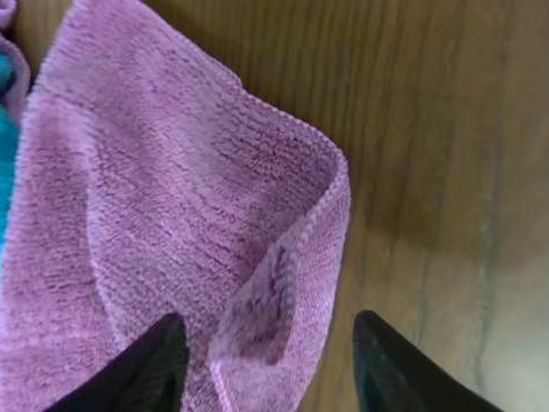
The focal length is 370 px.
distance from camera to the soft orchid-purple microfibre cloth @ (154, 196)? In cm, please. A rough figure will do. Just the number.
15
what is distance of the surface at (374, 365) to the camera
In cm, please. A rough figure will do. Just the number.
8
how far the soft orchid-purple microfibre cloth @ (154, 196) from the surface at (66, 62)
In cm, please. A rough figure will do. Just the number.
6
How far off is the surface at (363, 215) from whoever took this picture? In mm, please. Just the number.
122
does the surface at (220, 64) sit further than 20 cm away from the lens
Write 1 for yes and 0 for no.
0
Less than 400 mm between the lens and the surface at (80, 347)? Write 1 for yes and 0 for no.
1
